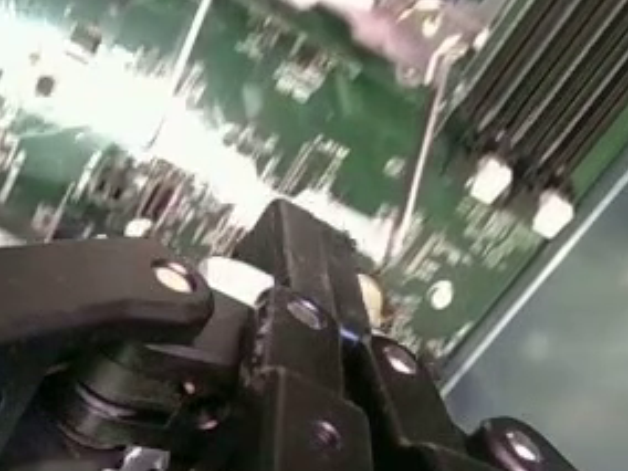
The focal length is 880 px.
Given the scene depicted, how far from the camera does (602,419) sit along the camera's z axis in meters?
0.21

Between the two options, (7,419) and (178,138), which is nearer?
(7,419)

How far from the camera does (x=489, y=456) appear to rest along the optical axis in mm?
117

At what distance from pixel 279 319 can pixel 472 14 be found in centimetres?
13.3

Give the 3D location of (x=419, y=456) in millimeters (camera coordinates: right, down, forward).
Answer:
(12, 26, 102)

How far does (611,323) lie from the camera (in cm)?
22.4

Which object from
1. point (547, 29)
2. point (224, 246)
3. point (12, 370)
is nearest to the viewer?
point (12, 370)

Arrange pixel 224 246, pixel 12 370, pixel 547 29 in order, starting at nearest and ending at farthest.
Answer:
pixel 12 370 < pixel 547 29 < pixel 224 246

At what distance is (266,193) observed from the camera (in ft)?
0.81

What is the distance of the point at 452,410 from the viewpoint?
26.8 centimetres

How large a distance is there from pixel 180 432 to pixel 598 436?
131 mm

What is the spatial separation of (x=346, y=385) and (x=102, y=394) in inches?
1.51

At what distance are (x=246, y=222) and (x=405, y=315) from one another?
0.06 meters

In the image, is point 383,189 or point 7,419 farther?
point 383,189

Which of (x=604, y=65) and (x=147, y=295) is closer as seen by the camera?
(x=147, y=295)

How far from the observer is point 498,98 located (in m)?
0.24

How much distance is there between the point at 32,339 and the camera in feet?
0.29

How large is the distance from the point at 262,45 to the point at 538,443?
13.8cm

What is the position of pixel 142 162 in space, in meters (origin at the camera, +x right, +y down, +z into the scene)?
(-0.047, -0.020, 0.240)

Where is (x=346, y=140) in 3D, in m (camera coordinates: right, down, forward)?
(0.008, -0.025, 0.242)

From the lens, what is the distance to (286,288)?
0.425 feet

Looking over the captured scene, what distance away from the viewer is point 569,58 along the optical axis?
0.769 ft

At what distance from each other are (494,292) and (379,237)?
4.1 cm
